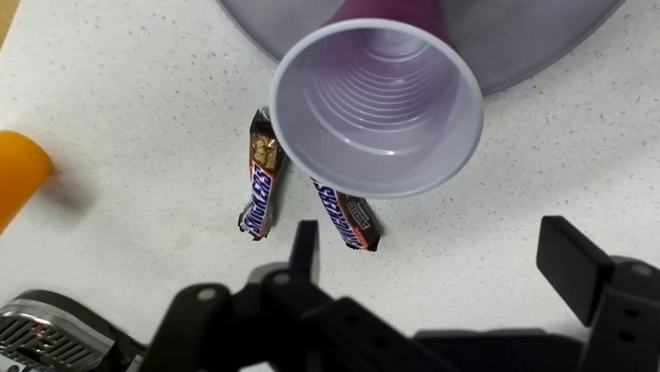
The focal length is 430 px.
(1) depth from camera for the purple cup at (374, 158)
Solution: About 22.8 centimeters
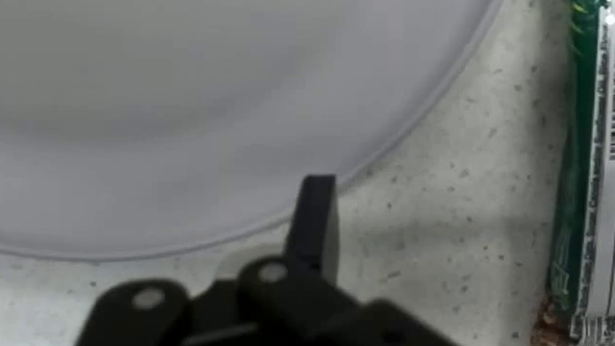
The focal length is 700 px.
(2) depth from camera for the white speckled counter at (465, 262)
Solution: About 22.9 centimeters
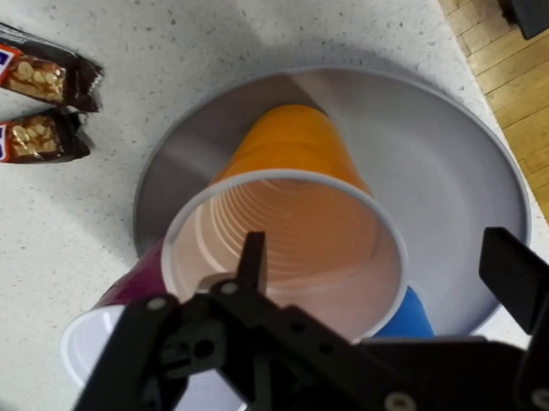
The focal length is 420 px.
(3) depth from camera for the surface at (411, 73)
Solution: About 22.8 centimeters
